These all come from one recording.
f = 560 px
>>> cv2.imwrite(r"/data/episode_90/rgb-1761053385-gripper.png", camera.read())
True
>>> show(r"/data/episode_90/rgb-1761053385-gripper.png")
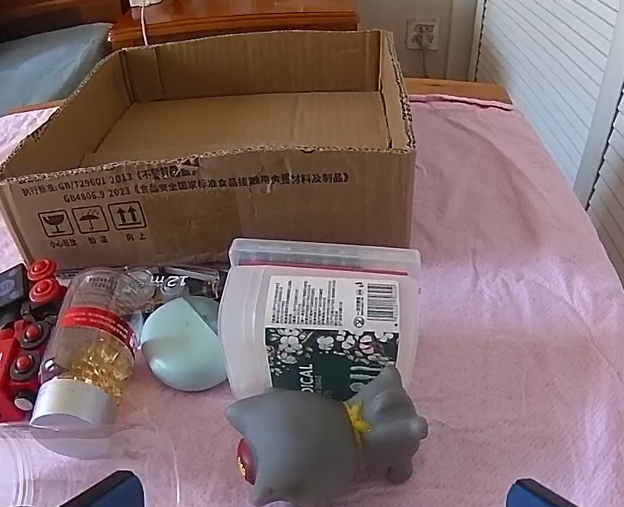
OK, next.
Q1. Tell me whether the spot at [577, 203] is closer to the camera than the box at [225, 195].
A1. No.

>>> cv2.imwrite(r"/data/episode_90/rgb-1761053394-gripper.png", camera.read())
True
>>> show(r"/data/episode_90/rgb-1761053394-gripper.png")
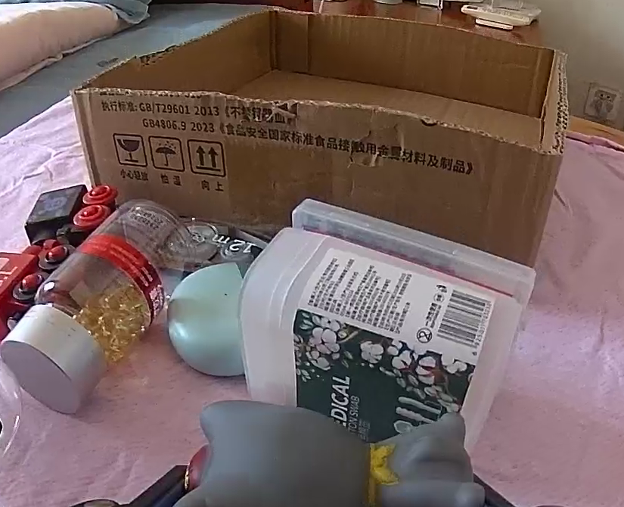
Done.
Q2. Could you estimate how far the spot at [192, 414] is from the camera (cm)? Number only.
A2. 20.4

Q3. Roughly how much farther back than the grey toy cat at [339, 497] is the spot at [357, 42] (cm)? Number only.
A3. 34.7

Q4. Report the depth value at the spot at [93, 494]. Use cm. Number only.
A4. 17.5

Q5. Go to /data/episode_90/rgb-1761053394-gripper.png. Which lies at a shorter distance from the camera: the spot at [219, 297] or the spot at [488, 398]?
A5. spot at [488, 398]

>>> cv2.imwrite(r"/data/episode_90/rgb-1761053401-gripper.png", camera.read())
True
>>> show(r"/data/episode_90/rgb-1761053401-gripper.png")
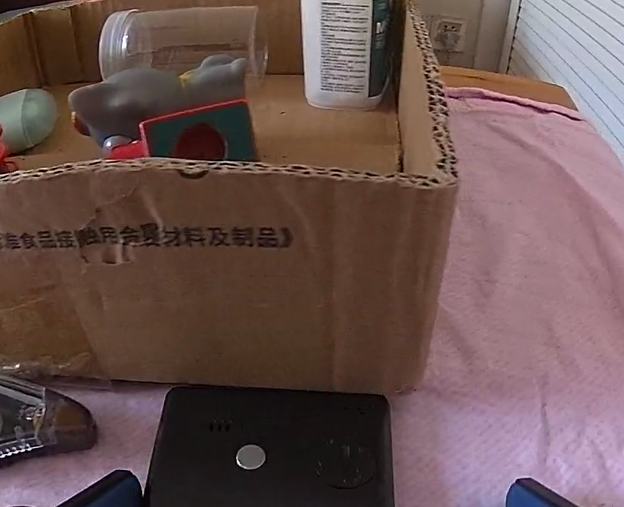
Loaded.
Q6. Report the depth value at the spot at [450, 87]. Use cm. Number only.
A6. 36.4

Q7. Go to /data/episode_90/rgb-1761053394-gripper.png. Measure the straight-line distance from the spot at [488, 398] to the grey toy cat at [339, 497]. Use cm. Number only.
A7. 6.1

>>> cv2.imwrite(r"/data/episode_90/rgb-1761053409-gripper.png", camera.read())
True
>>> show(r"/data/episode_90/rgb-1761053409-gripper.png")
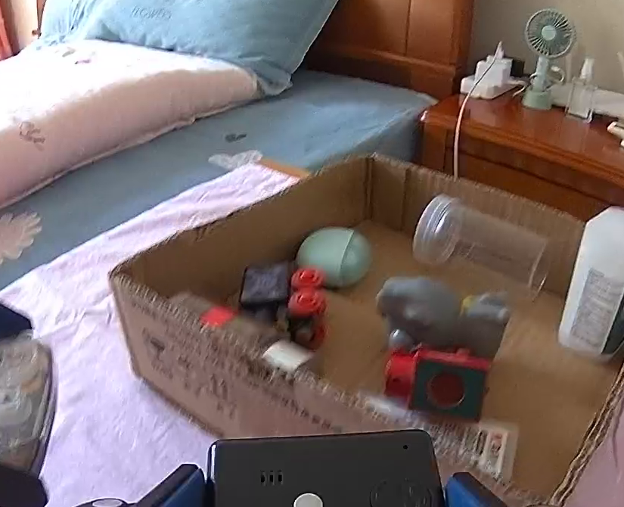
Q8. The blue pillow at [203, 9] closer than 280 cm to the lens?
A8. Yes.

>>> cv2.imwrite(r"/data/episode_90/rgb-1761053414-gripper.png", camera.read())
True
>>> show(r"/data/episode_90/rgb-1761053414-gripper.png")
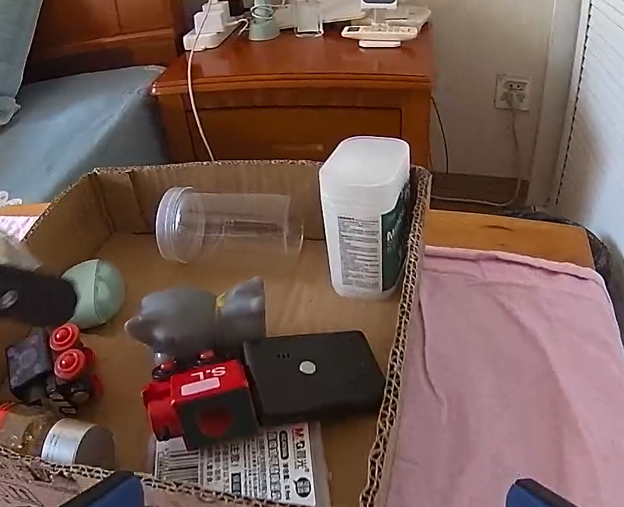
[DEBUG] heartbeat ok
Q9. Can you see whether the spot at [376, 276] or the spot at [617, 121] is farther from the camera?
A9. spot at [617, 121]

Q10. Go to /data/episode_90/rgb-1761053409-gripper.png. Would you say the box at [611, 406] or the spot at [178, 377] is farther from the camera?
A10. spot at [178, 377]

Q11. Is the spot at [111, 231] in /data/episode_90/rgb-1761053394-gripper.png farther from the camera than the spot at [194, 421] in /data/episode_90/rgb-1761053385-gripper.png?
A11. No.

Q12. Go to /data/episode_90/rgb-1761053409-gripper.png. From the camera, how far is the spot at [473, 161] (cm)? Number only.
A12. 97.5

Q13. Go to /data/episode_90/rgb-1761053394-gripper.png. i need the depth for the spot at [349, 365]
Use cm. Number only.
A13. 16.6

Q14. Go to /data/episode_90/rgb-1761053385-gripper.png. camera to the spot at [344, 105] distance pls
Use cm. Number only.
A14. 49.1

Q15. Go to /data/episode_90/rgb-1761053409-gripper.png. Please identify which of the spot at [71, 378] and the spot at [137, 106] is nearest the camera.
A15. spot at [71, 378]

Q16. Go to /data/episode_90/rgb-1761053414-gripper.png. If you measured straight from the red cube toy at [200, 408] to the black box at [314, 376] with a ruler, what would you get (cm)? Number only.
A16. 6.1

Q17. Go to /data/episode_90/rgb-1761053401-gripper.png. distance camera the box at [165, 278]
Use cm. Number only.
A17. 13.8

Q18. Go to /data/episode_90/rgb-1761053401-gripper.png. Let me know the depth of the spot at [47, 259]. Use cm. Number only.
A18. 13.5

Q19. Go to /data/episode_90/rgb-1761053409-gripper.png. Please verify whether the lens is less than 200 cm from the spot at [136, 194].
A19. Yes.

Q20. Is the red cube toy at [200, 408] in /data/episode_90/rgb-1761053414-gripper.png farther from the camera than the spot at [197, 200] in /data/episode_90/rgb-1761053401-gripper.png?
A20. Yes.

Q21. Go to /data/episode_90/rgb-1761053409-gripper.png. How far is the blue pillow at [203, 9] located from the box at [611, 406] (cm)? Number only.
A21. 116.8

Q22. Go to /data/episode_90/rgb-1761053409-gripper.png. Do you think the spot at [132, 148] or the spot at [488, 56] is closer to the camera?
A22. spot at [132, 148]

